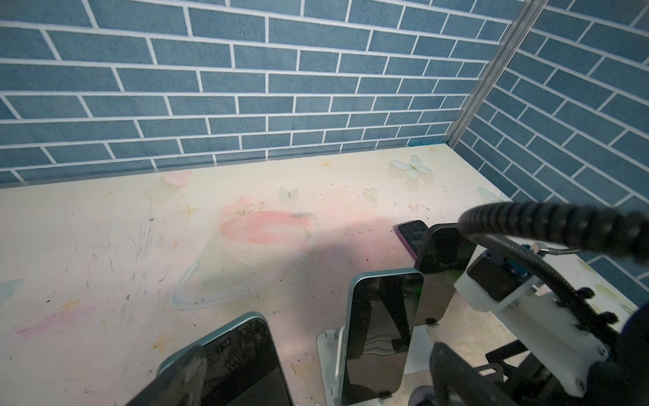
Comparing how far the point at (237, 85) and the point at (297, 137) are from the camera, the farther is the point at (297, 137).
From the viewpoint of this photo, the point at (149, 244) is 376 mm away.
The point at (445, 53) has a depth from the camera of 561 mm.
Going straight from the point at (149, 244) to the point at (299, 162) covers 355 mm.
The depth of the point at (301, 225) is 448 mm.
The distance separating the point at (445, 53) and the point at (535, 195) is roughly 418 mm.
